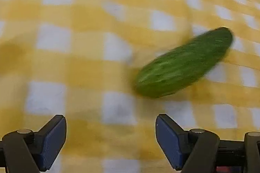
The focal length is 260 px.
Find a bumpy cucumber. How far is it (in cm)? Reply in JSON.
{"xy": [182, 62], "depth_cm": 22.6}
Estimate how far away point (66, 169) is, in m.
0.173
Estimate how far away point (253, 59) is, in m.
0.330
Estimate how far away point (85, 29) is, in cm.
24.1
